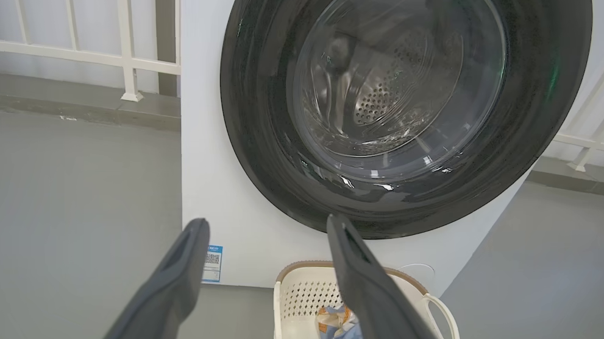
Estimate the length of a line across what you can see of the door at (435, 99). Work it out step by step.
Real size ≈ 46.8 cm
Opposite edges: (222, 99), (573, 99)
Size in pixels = 573 − 222 = 351 px
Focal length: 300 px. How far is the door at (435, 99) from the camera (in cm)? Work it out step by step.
Distance = focal length × real size ÷ size in pixels = 300 × 46.8 ÷ 351 = 40.0 cm
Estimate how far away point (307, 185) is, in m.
0.461
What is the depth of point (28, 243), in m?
0.640
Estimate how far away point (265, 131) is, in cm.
41.7
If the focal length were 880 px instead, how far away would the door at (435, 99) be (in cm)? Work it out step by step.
Distance = focal length × real size ÷ size in pixels = 880 × 46.8 ÷ 351 = 117.3 cm
